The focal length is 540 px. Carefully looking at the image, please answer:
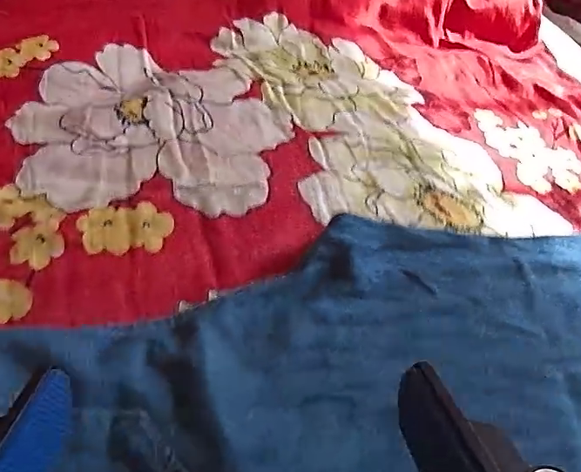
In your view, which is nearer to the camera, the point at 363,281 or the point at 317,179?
the point at 363,281

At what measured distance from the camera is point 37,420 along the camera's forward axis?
0.296 ft

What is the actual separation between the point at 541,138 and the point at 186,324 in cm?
33.6

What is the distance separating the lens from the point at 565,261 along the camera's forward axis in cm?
26.8

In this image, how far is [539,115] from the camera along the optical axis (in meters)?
0.420

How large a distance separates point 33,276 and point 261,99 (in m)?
0.187

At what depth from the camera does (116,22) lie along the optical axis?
13.82 inches

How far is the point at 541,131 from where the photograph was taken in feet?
1.335

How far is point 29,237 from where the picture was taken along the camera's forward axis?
0.738ft

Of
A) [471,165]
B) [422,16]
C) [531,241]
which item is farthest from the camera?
[422,16]

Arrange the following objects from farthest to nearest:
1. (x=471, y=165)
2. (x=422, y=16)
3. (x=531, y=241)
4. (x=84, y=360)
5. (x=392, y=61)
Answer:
(x=422, y=16) > (x=392, y=61) > (x=471, y=165) > (x=531, y=241) > (x=84, y=360)

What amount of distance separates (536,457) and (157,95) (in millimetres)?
280

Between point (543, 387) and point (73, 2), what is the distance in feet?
1.436

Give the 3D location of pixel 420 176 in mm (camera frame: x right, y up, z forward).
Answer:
(79, 36, 320)

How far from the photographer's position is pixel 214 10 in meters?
0.401

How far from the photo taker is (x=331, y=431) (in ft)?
0.598

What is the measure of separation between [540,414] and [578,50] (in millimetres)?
647

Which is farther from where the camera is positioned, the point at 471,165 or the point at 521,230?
the point at 471,165

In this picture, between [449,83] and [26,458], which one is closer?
[26,458]

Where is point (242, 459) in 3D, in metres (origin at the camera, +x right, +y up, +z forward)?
(-0.015, -0.074, 0.167)

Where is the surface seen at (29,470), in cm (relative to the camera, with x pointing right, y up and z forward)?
(-4.7, -4.3, 8.3)

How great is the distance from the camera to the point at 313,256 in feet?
0.756

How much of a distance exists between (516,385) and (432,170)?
0.519ft
